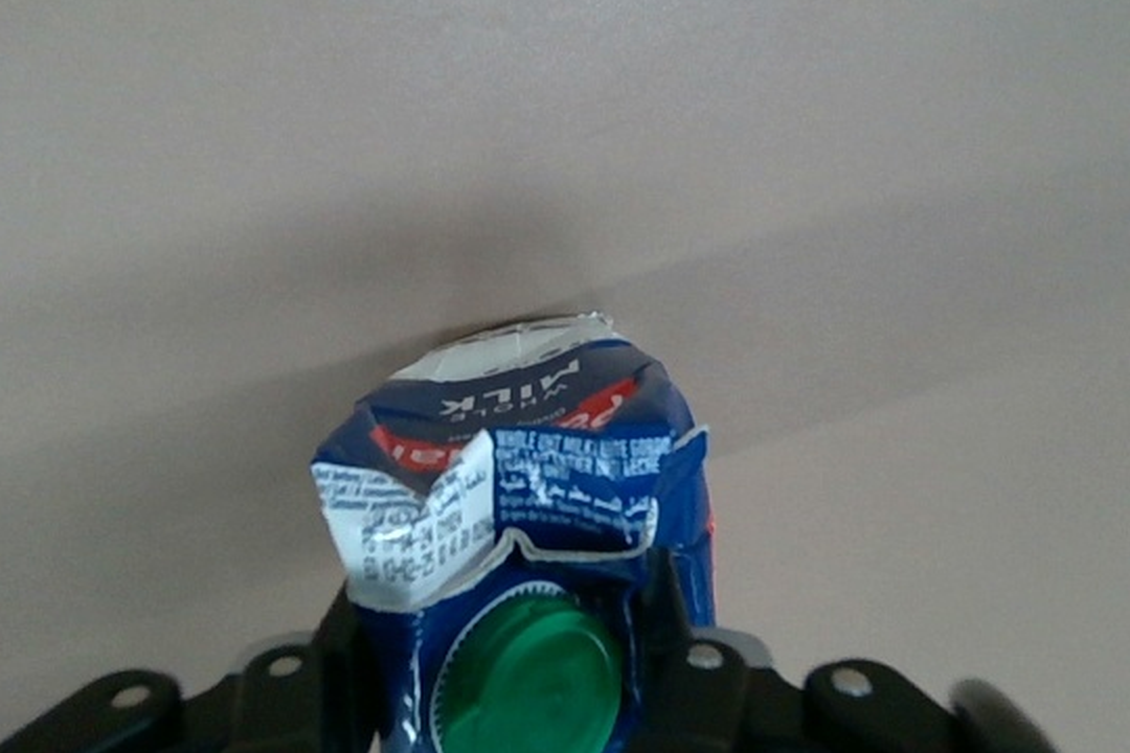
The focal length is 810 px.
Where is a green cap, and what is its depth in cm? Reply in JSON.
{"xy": [532, 680], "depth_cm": 12.4}
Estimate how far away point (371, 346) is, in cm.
30.2
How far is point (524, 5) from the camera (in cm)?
27.8
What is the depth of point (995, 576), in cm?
35.4
